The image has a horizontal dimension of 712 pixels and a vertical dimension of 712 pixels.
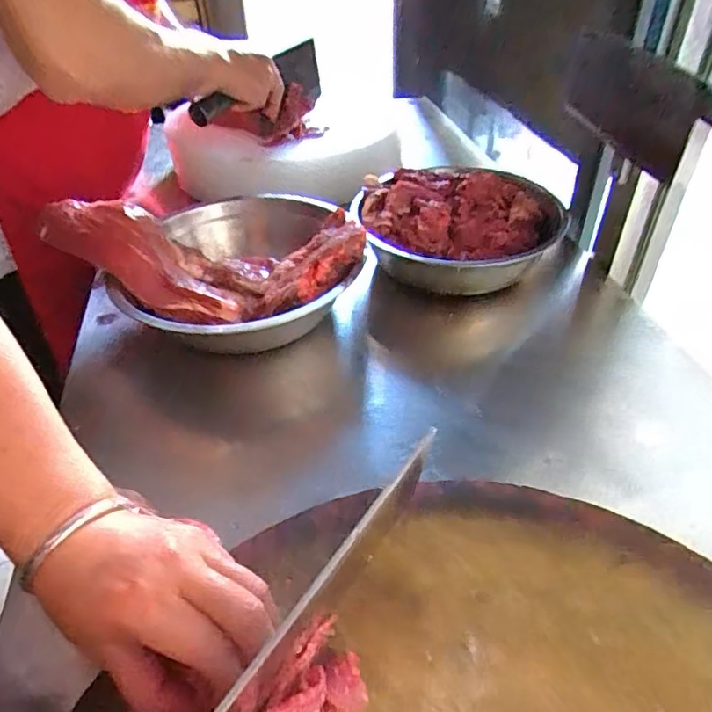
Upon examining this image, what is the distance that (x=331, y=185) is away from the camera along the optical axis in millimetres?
813

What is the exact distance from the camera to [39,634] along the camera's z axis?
35.8 centimetres

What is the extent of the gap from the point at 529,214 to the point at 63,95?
513 mm

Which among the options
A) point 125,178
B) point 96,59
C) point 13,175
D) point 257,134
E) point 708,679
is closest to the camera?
point 708,679

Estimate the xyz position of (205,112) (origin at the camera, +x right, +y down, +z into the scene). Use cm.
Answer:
(-18.7, -30.2, 67.1)

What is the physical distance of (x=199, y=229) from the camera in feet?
2.11

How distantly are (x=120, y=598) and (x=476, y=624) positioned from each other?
7.57 inches

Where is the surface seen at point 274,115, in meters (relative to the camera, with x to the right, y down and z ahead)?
(-0.117, -0.346, 0.779)

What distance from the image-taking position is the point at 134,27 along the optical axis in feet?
1.73

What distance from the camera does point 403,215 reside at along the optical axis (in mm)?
620

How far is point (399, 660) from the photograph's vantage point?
0.30 m

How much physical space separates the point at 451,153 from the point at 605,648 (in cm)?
95.6

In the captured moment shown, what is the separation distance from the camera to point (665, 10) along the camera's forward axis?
0.49 metres

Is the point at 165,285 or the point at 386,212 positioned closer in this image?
the point at 165,285

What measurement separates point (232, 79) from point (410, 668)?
27.28 inches

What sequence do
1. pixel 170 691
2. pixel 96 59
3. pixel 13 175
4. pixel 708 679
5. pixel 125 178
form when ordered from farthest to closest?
pixel 125 178 > pixel 13 175 > pixel 96 59 > pixel 708 679 > pixel 170 691

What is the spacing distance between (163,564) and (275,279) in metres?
0.37

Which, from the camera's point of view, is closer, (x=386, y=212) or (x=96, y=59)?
(x=96, y=59)

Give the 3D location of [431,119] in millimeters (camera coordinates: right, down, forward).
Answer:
(156, -489, 1122)

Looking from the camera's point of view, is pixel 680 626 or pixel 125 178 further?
pixel 125 178

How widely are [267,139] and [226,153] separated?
0.07 m

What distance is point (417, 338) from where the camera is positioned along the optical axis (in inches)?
24.42

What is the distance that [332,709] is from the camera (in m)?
0.27
